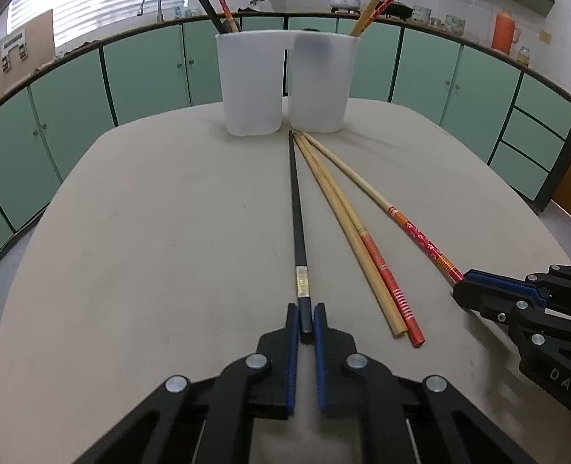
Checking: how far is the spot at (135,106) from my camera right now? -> Its depth is about 46 in.
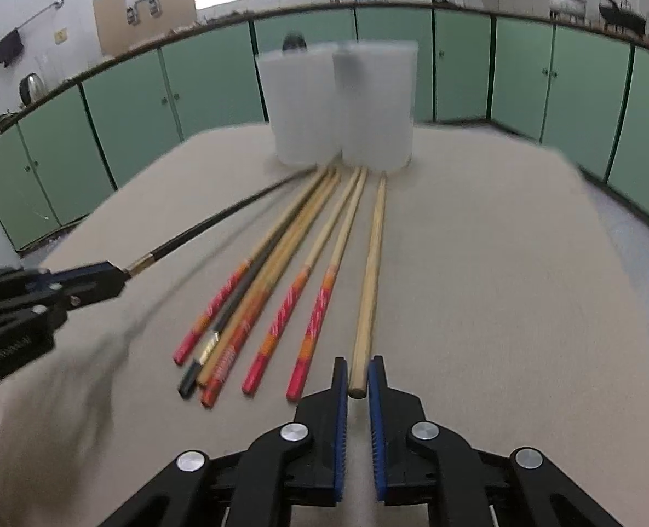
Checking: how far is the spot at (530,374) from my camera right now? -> Its depth is about 5 in.
